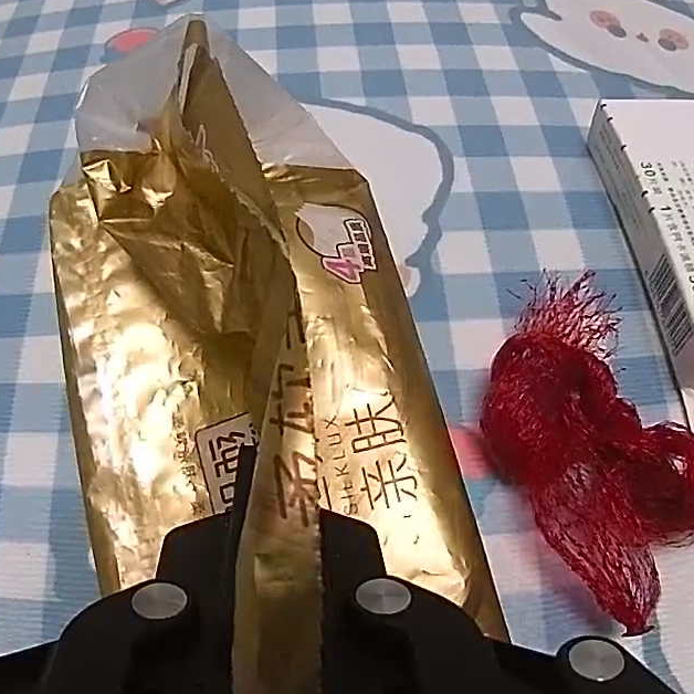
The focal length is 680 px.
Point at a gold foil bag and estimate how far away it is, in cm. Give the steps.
Position in the image: (230, 302)
Edge pixels: (90, 530), (455, 463)
Apparent span = √((455 − 90)² + (530 − 463)²) = 371 px
Physical span ≈ 7.8 cm
Depth = focal length × physical span / apparent span = 680 × 7.8 / 371 = 14.3 cm
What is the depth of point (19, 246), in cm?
20.4
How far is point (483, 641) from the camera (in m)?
0.07
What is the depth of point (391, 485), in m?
0.14
